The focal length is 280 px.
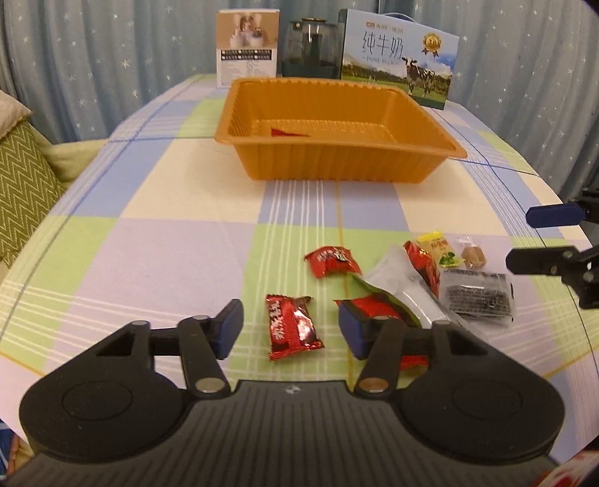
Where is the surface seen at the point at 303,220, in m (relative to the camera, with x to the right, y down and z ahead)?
(0.011, -0.015, 0.264)

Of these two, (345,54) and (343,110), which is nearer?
(343,110)

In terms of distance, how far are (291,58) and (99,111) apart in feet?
2.632

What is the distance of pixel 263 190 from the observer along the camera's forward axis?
0.293 meters

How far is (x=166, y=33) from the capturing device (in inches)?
24.47

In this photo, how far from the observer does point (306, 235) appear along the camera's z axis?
25.1 cm

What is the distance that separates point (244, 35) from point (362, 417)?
0.644 meters

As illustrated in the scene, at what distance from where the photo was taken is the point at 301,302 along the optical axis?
185mm

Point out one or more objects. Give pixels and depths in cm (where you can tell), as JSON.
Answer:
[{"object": "milk carton box", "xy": [401, 71], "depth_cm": 52.3}, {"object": "white box", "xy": [248, 48], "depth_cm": 49.9}, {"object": "white pouch", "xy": [397, 285], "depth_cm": 18.5}, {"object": "dark glass jar", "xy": [308, 48]}, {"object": "orange tray", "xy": [336, 165], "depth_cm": 28.8}, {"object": "dark red candy", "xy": [294, 326], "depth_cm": 17.3}]

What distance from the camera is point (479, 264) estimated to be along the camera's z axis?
0.734 feet

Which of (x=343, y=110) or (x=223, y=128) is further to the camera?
(x=343, y=110)

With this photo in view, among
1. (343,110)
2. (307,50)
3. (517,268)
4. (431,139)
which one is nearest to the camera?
(517,268)

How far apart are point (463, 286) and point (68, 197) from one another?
0.444m

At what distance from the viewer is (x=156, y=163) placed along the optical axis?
0.326 m

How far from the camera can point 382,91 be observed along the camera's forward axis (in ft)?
1.293

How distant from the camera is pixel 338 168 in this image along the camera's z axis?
29.3 centimetres

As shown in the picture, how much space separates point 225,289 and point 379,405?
16.9cm

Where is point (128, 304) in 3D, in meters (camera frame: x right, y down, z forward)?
(-0.128, 0.053, 0.187)
